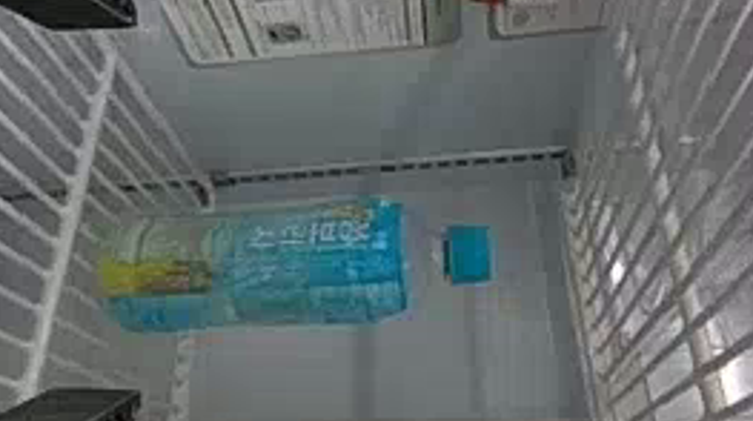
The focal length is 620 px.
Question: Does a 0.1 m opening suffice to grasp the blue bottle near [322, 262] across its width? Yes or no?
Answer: Yes.

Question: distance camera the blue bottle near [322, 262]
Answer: 0.306 m.

